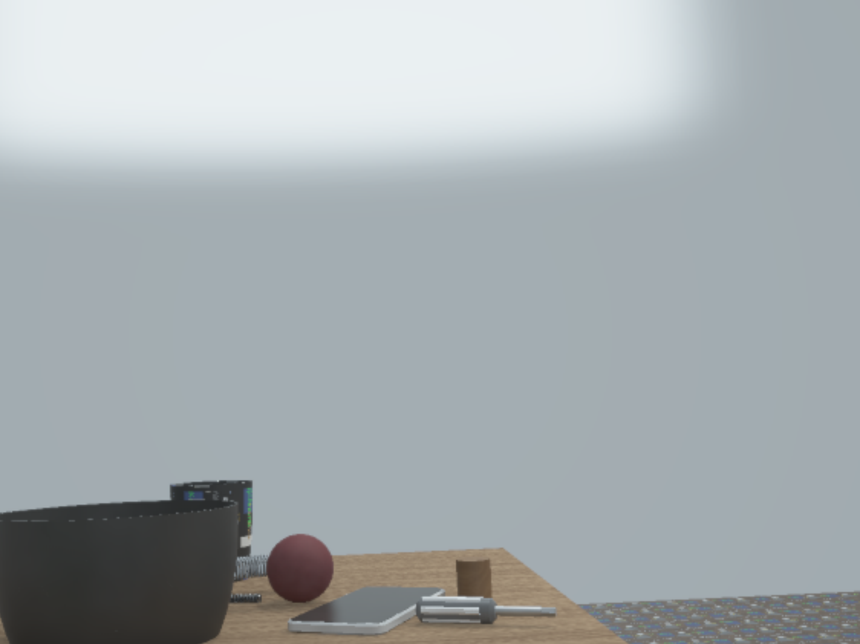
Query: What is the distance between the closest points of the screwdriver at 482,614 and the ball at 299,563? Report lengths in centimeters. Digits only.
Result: 11.4
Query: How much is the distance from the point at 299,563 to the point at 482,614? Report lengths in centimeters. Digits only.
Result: 17.6
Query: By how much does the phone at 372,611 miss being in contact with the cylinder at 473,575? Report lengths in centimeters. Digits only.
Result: 1.0
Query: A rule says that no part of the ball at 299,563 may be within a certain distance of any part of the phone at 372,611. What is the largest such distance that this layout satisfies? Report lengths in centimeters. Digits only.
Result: 1.9
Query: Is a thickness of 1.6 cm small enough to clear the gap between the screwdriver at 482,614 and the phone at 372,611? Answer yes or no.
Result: no
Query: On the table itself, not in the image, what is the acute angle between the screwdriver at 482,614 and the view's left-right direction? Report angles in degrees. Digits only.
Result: 16
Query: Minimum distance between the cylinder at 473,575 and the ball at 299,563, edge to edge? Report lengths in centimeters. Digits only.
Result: 10.3
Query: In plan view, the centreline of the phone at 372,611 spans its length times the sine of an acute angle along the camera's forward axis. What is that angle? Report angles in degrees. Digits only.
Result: 72
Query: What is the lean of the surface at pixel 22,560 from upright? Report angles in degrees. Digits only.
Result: 4
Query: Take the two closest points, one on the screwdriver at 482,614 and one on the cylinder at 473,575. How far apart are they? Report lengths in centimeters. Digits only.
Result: 8.5
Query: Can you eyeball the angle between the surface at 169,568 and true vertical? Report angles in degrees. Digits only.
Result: 5
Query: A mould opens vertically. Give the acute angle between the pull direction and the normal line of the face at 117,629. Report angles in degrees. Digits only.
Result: 74
